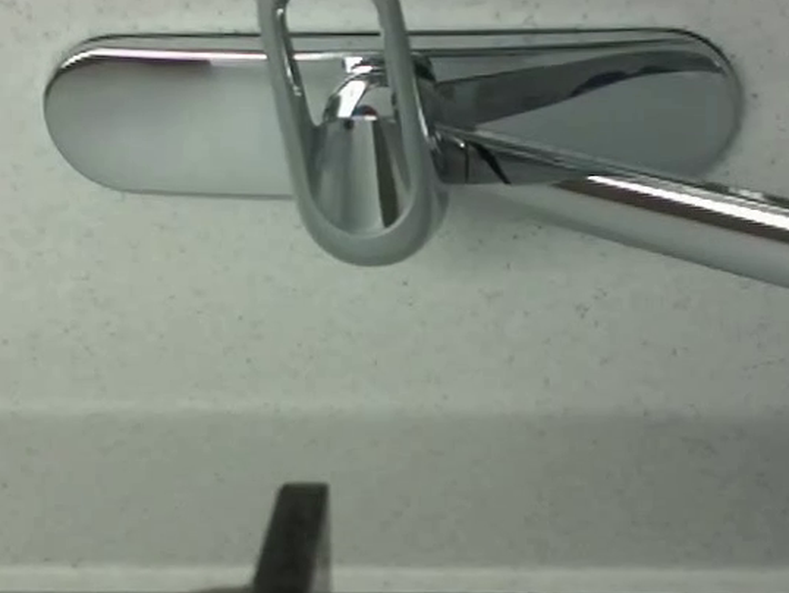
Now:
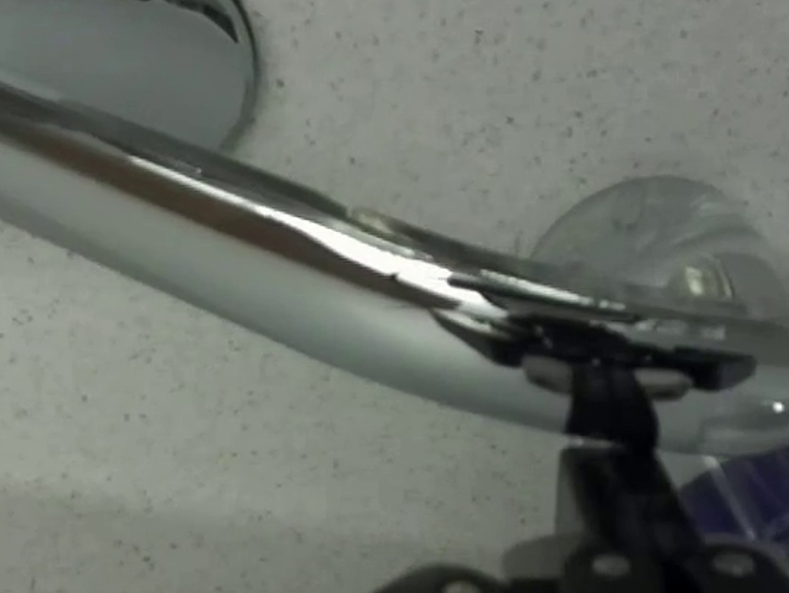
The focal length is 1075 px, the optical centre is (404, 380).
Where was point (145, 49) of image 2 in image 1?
[667, 99]
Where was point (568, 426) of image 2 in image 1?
moved
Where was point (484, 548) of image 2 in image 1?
out of view
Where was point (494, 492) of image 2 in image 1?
out of view
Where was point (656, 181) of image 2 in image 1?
out of view
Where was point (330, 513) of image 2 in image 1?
out of view
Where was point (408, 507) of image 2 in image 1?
out of view
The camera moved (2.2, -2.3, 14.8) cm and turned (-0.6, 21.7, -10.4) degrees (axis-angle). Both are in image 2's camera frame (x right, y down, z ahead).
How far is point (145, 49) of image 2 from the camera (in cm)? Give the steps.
Same point in image 1: (667, 99)
Lens distortion: small
Without the rotation = (667, 99) rotated by (0.6, -21.7, 10.4) degrees = (303, 109)
Shift in x = 303 - 145 = 158 px
Pixels from centre = 303 - 404 = -101 px
Depth = (focal length × move right - pixels from centre × move ahead) / shift = (1075 × 2.2 - (-101) × 14.8) / 158 = (2365 - (-1494.8)) / 158 = 3859.8 / 158 = 24.4 cm
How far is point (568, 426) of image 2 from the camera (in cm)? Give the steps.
Same point in image 1: it moved, so can't triangulate
Depth ≈ 16.0 cm
